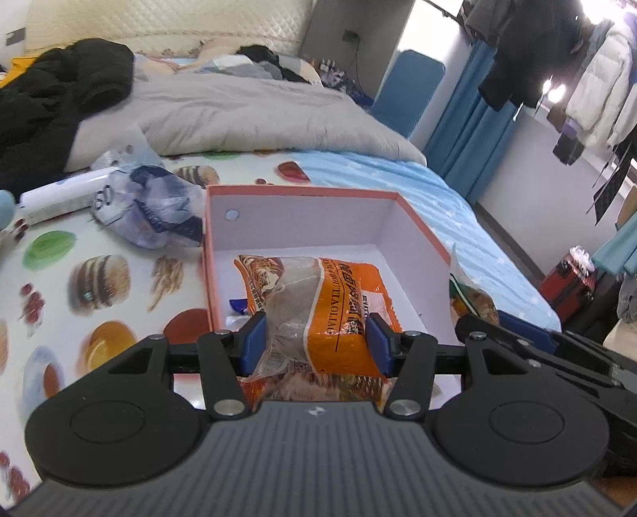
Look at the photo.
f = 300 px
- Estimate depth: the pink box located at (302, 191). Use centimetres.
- Its depth is about 40.2 cm.
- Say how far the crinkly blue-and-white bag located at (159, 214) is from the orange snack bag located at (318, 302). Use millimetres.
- ~298 mm
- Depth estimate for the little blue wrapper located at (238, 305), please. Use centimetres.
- Close to 35.9 cm.
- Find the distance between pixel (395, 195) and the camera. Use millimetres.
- 465 mm or so.
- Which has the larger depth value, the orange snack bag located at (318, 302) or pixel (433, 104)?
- Pixel (433, 104), I'd say.
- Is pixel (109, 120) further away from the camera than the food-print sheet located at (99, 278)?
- Yes.
